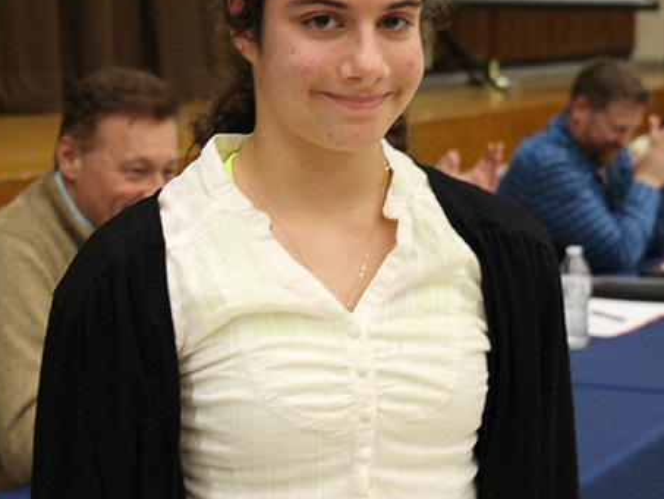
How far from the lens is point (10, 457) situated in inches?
67.1

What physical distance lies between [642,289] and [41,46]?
7.84ft

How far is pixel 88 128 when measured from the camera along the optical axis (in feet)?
6.46

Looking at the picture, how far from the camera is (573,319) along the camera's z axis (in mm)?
2395

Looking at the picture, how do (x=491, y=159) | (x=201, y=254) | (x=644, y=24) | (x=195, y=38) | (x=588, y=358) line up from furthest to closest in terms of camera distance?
(x=644, y=24), (x=195, y=38), (x=491, y=159), (x=588, y=358), (x=201, y=254)

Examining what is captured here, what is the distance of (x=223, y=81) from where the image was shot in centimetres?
120

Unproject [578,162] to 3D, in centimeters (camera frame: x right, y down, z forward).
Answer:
(66, -23, 334)

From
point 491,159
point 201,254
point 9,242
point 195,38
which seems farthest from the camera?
point 195,38

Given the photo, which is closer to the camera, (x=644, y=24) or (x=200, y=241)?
(x=200, y=241)

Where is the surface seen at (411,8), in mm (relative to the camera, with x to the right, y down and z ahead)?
(64, -195, 1014)

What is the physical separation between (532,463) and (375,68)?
15.3 inches

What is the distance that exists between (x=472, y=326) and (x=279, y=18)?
314 millimetres

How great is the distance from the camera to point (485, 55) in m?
7.56

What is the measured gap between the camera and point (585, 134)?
3.35 metres

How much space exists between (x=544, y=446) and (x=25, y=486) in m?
0.86

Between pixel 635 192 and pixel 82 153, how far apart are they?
1779 millimetres

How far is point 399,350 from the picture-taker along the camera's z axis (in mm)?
1050

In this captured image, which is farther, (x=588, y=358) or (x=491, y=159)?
(x=491, y=159)

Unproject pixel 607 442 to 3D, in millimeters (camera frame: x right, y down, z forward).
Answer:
(397, 278, 1820)

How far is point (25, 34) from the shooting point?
4279 mm

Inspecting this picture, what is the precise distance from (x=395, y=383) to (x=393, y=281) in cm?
9

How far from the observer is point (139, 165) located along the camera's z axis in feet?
6.48

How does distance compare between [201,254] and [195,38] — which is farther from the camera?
[195,38]
